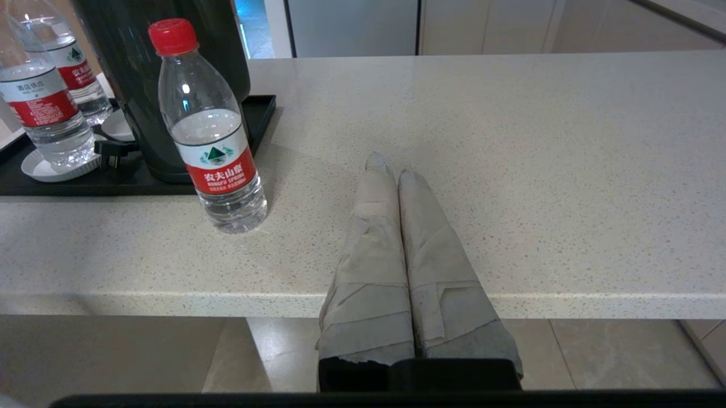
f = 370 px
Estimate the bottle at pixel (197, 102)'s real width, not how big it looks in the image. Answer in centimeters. 6.0 cm wide.
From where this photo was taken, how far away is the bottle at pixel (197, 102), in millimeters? Roughly 292 mm from the viewpoint.
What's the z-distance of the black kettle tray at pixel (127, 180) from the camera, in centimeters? Depth: 46.3 cm.
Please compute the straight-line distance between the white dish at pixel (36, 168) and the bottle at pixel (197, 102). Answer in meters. About 0.352 m apart.
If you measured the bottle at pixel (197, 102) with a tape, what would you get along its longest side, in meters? Estimated 0.202 m.
